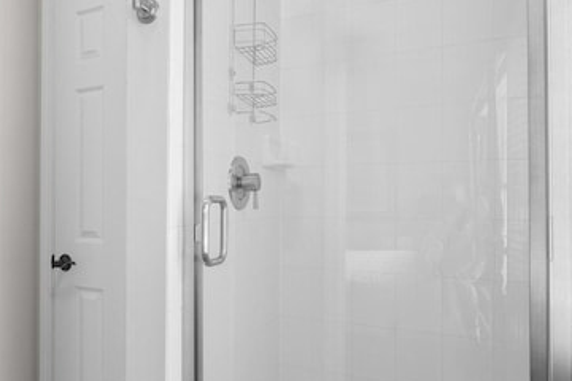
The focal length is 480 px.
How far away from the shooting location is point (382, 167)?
1.42 m

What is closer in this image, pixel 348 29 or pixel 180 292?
pixel 180 292

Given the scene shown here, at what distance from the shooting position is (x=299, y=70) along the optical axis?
1430 mm

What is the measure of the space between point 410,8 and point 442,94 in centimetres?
26

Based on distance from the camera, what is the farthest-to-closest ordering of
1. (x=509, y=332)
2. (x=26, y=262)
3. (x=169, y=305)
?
(x=26, y=262), (x=509, y=332), (x=169, y=305)

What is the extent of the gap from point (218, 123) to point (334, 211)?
46 cm

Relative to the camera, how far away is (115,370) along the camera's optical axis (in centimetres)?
171

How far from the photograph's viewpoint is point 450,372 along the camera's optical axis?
1.39 metres

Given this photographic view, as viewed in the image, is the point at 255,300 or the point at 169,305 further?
the point at 255,300

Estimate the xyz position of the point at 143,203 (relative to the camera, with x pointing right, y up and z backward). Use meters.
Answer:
(-0.33, -0.03, -1.06)

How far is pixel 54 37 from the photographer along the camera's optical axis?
6.08 feet

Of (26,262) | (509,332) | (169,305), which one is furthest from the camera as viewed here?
(26,262)

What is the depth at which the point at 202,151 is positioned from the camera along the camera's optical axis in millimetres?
1153

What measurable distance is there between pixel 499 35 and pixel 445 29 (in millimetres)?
142

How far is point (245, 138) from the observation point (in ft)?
4.34

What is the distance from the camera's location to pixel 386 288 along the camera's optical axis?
1.43 meters

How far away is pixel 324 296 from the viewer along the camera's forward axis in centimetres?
147

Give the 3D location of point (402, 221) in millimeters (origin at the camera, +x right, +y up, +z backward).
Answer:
(319, -88, -1417)

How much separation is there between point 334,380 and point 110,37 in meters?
1.44

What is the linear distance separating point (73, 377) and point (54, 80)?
3.95 feet

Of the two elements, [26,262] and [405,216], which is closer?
[405,216]

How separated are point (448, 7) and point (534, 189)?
0.55m

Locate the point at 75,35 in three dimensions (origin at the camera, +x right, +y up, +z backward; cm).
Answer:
(-84, 62, -181)
